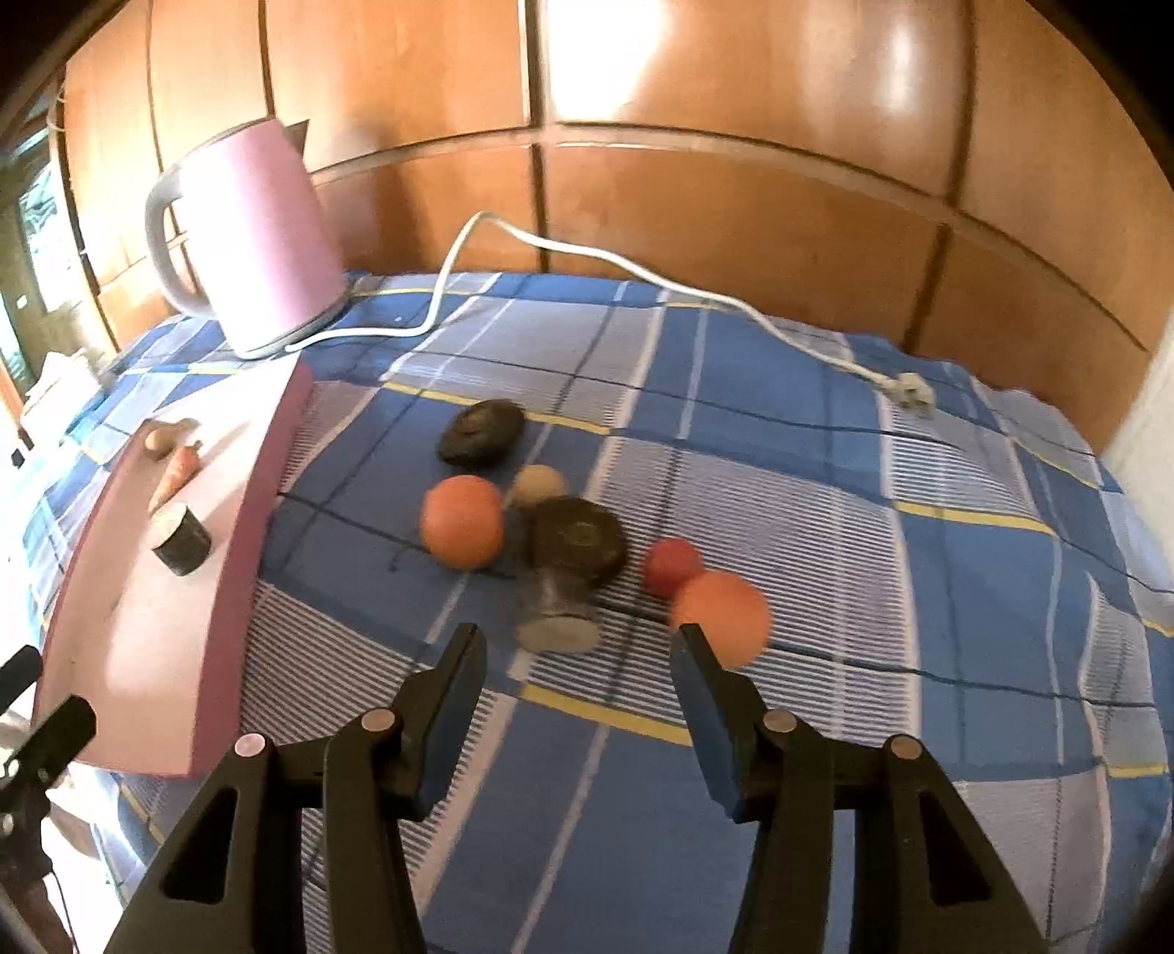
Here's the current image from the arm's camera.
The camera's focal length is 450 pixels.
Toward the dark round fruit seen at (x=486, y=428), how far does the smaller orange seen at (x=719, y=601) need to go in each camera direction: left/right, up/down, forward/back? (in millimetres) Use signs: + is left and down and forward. (95, -73, 71)
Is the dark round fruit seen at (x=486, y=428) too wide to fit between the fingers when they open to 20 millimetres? yes
